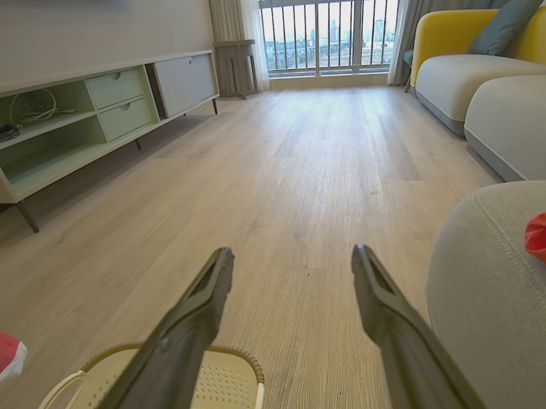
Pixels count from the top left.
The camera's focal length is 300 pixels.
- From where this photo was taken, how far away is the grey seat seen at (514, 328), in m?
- 0.29 m
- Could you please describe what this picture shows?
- The picture shows a living room with a pale wooden floor, a long low cabinet on the left, seating on the right and a bright window at the far end, seen from between two dark gripper fingers.
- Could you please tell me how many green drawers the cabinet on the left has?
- The cabinet has two green drawers.
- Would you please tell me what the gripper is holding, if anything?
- The gripper isn't holding anything.
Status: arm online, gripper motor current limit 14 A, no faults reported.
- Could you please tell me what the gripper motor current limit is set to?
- The gripper motor current limit is set to 14 A.
